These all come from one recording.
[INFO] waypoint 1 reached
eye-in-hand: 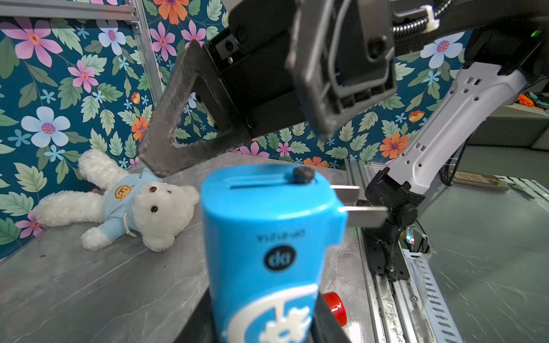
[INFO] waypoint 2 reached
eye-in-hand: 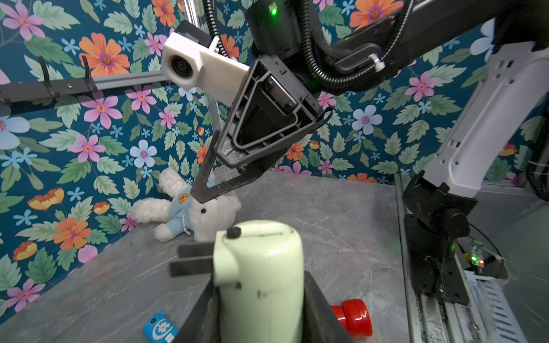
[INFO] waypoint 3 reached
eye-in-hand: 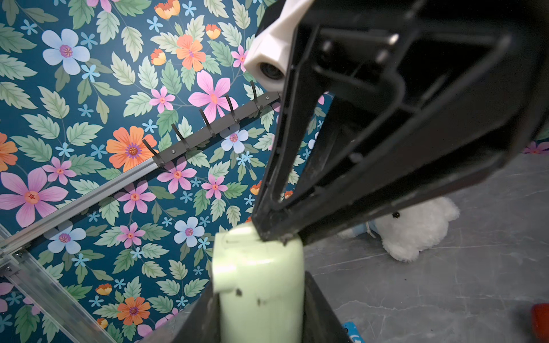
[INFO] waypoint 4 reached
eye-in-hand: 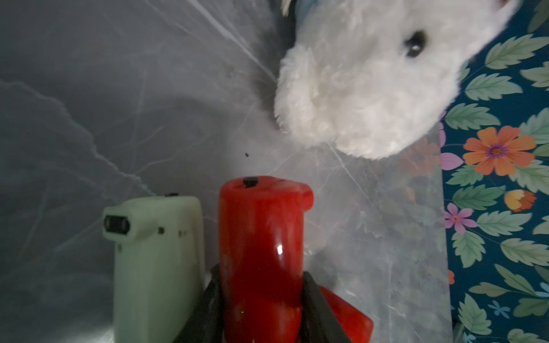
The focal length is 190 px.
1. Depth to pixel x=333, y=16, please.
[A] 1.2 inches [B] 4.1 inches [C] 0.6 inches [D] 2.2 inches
[B] 4.1 inches
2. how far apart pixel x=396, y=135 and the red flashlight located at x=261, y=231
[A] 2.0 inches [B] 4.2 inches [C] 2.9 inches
[B] 4.2 inches
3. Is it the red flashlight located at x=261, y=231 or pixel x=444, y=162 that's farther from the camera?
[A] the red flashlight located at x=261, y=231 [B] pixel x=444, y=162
[B] pixel x=444, y=162
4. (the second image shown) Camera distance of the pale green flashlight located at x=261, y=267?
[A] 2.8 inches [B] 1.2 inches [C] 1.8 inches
[A] 2.8 inches
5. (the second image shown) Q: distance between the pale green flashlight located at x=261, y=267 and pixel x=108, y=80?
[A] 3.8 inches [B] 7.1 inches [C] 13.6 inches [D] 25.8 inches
[D] 25.8 inches
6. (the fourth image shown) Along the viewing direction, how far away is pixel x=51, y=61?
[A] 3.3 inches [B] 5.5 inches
[A] 3.3 inches
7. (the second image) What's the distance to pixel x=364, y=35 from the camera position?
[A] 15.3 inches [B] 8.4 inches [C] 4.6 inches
[B] 8.4 inches
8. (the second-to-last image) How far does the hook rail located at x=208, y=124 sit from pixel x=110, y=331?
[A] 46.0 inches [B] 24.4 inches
[B] 24.4 inches
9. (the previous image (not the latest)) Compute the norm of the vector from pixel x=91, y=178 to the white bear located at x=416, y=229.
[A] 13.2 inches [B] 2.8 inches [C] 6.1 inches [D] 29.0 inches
[D] 29.0 inches
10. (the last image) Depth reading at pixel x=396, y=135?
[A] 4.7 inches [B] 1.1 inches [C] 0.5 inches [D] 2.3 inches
[A] 4.7 inches
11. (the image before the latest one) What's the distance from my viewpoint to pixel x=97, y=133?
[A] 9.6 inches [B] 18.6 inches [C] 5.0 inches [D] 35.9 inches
[B] 18.6 inches
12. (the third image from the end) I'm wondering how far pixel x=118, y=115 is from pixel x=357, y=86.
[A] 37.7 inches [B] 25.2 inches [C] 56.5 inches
[B] 25.2 inches
